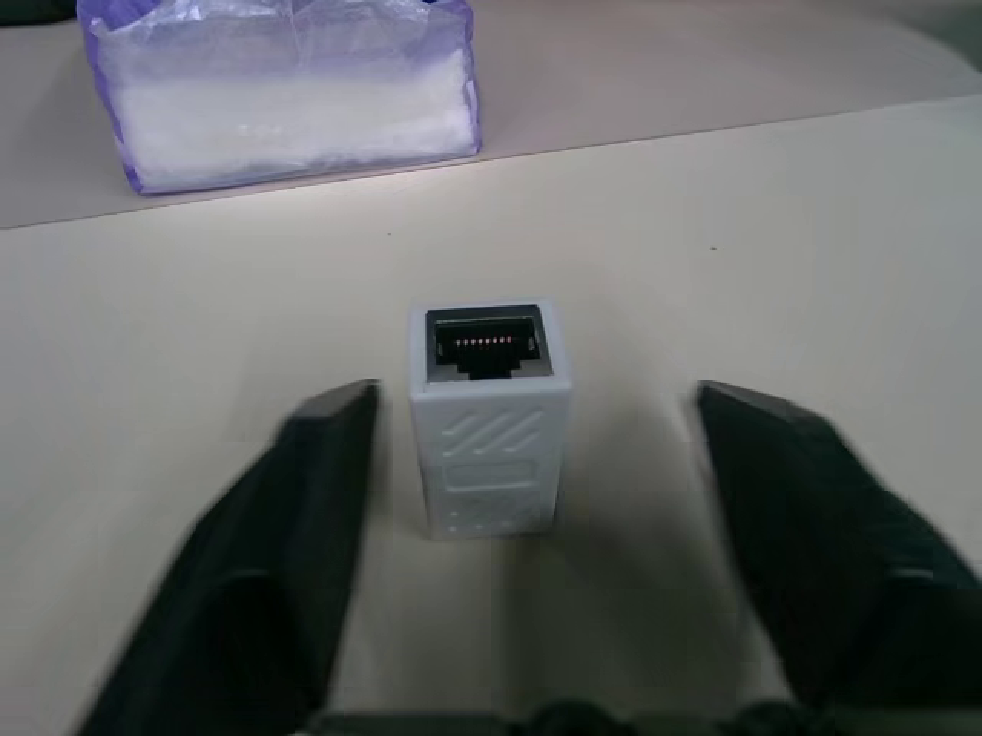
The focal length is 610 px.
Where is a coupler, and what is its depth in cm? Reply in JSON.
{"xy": [493, 416], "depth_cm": 8.0}
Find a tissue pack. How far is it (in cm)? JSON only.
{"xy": [283, 86], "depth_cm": 15.2}
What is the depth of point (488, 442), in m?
0.083
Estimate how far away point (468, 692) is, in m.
0.079
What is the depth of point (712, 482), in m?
0.098
